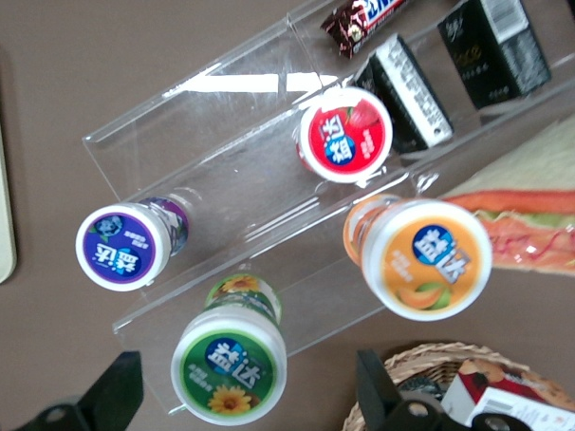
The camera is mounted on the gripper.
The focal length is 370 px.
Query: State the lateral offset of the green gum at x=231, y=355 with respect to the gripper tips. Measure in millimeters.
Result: 11 mm to the left.
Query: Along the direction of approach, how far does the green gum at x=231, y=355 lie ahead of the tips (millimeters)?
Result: 14 mm in the pointing direction.
